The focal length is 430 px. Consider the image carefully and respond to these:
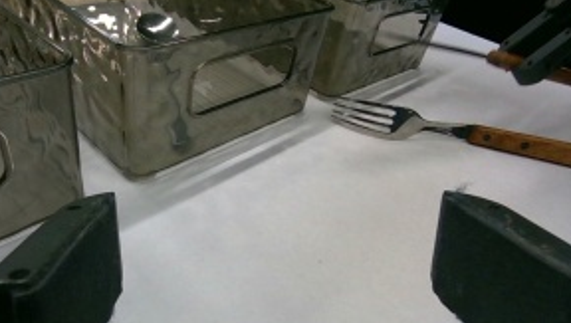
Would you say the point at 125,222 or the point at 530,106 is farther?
the point at 530,106

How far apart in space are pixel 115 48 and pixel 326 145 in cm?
15.4

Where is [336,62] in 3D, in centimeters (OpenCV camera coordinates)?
(3.6, -7.3, 32.8)

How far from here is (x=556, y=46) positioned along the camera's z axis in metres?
0.30

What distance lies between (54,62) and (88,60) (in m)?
0.03

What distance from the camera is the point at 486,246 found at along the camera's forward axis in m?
0.08

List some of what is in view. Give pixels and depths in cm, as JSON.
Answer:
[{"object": "fork", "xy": [466, 131], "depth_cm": 33.1}]

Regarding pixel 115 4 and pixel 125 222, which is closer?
pixel 125 222

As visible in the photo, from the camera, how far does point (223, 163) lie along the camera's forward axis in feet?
0.84

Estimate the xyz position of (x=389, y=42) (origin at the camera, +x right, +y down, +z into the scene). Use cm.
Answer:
(8.2, -9.5, 36.3)

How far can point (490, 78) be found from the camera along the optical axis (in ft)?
1.49

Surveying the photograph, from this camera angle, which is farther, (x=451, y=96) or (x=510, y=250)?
(x=451, y=96)

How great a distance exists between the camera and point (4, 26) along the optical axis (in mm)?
199

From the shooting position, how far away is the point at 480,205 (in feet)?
0.29

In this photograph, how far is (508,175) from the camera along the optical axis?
30.9cm

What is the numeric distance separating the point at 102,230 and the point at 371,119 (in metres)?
0.27

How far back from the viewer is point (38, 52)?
0.18 meters

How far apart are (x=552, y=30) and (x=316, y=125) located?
175 mm
